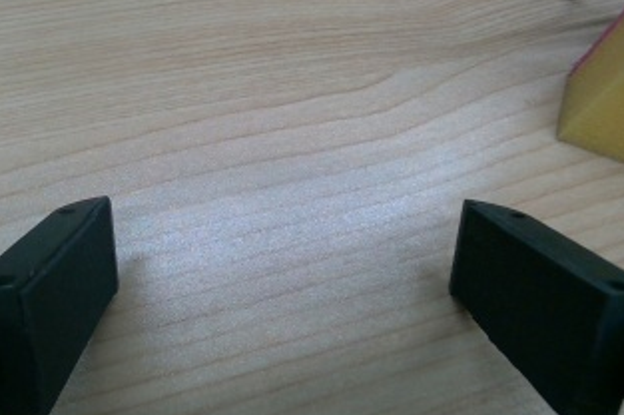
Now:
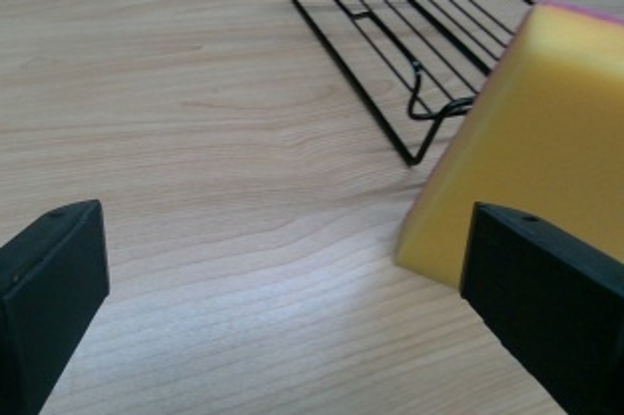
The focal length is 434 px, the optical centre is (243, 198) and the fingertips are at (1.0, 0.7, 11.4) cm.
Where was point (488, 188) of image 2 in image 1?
out of view
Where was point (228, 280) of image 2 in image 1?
[294, 162]
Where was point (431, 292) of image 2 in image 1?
out of view
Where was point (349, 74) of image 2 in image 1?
out of view
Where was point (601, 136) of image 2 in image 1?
out of view
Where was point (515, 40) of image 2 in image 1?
out of view
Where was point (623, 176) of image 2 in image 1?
out of view
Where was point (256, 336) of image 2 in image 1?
[340, 246]
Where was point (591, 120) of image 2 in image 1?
out of view
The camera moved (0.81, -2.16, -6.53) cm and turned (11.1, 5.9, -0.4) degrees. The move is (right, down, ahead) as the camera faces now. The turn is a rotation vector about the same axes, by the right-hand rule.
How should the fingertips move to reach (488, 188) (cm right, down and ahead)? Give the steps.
Match in image 1: out of view, so can't triangulate
Depth ≈ 15.1 cm
Right of the camera = (x - centre x) · depth / focal length = (488 - 243) · 15.1 / 434 = 8.5 cm
Down from the camera = (y - centre y) · depth / focal length = (188 - 198) · 15.1 / 434 = -0.3 cm
Offset = (right, down, depth) - fingertips = (8.5, -0.3, 15.1) - (1.0, 0.7, 11.4) = (7.5, -1.0, 3.7) cm
Would the fingertips close on that exact spot? no
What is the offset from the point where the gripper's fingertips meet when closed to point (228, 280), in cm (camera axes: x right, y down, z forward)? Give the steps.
Match in image 1: (294, 162)
Lens distortion: small
With the camera's turn undone = (294, 162) rotated by (-11.1, -5.9, 0.4) degrees = (249, 247)
Parallax in y = 247 - 280 = -33 px
Pixels from centre = 247 - 198 = 49 px
Depth = (focal length · move down - pixels from centre · move ahead) / parallax = (434 · (-2.16) - 49 · (-6.53)) / (-33) = (-937.44 - (-319.97)) / (-33) = -617.47 / (-33) = 18.7 cm
Right of the camera = (x - centre x) · depth / focal length = (228 - 243) · 18.7 / 434 = -0.6 cm
Down from the camera = (y - centre y) · depth / focal length = (280 - 198) · 18.7 / 434 = 3.5 cm
Offset = (right, down, depth) - fingertips = (-0.6, 3.5, 18.7) - (1.0, 0.7, 11.4) = (-1.6, 2.8, 7.3) cm
Would the fingertips close on that exact spot? no
